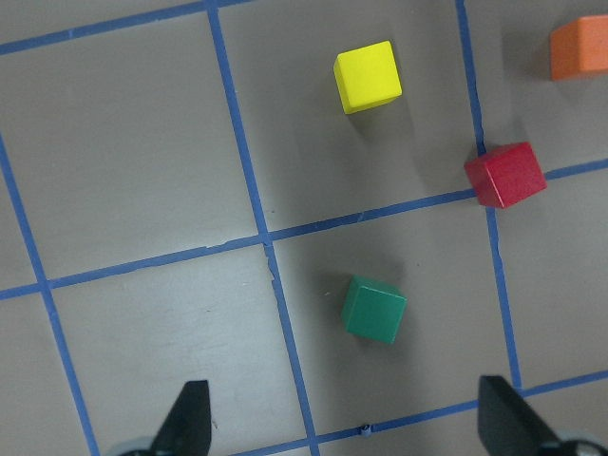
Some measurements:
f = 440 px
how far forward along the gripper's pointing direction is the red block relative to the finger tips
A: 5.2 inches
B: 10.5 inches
B
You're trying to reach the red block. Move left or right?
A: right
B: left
A
